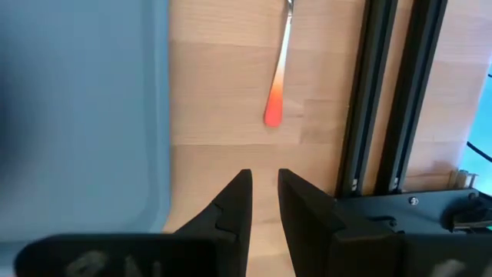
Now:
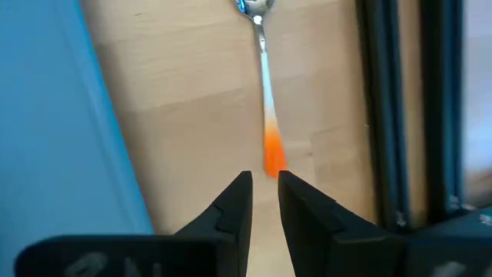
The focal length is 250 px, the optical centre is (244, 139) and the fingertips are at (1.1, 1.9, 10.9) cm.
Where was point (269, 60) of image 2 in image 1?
[291, 32]
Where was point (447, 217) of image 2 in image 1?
[388, 192]
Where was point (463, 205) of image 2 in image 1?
[400, 187]
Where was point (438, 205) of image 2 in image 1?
[384, 182]
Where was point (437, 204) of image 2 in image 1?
[383, 181]
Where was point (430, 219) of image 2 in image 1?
[375, 191]
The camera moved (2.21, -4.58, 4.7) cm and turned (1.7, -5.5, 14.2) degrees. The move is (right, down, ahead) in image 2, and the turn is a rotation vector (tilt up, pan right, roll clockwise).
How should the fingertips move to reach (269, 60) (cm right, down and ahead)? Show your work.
Same point in image 1: (291, 32)
Lens distortion: small
Corrected for the turn = (291, 32) rotated by (-1.7, 5.5, -14.2) degrees = (288, 28)
Shift in y = 28 - 60 = -32 px
Pixels from centre = 28 - 139 = -111 px
Depth = (focal length · move down - pixels from centre · move ahead) / shift = (250 · (-4.58) - (-111) · 4.7) / (-32) = (-1145 - (-521.7)) / (-32) = -623.3 / (-32) = 19.5 cm
Right of the camera = (x - centre x) · depth / focal length = (269 - 244) · 19.5 / 250 = 1.9 cm
Down from the camera = (y - centre y) · depth / focal length = (60 - 139) · 19.5 / 250 = -6.2 cm
From the fingertips = (right, down, depth) - fingertips = (1.9, -6.2, 19.5) - (1.1, 1.9, 10.9) = (0.8, -8.1, 8.6) cm
Would the fingertips close on that exact spot? no
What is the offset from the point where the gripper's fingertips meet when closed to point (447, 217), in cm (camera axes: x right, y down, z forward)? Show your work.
Same point in image 1: (388, 192)
Lens distortion: small
Corrected for the turn = (388, 192) rotated by (-1.7, 5.5, -14.2) degrees = (433, 161)
Shift in y = 161 - 217 = -56 px
Pixels from centre = 161 - 139 = 22 px
Depth = (focal length · move down - pixels from centre · move ahead) / shift = (250 · (-4.58) - 22 · 4.7) / (-56) = (-1145 - 103.4) / (-56) = -1248.4 / (-56) = 22.3 cm
Right of the camera ≈ 18.4 cm
Down from the camera ≈ 7.1 cm
From the fingertips = (right, down, depth) - fingertips = (18.4, 7.1, 22.3) - (1.1, 1.9, 10.9) = (17.3, 5.2, 11.4) cm
Would the fingertips close on that exact spot? no
